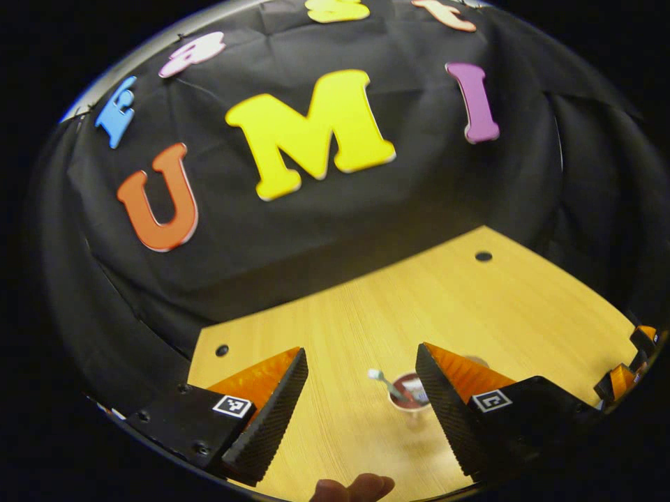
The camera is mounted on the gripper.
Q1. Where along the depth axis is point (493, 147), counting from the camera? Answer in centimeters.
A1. About 45.1 cm

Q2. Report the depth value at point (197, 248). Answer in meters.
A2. About 0.518 m

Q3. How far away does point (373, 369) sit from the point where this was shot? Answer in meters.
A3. About 0.357 m

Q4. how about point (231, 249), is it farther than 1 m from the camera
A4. No

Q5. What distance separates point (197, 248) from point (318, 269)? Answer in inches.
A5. About 13.6 in

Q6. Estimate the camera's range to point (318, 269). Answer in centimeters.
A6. About 61.6 cm

